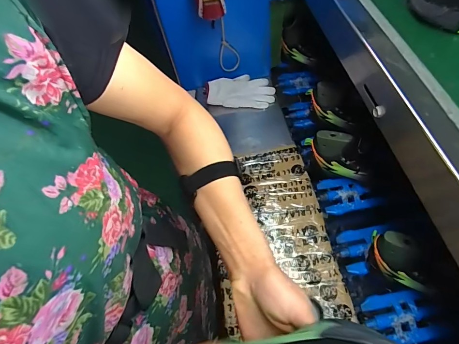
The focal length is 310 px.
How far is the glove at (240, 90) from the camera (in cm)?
90.7
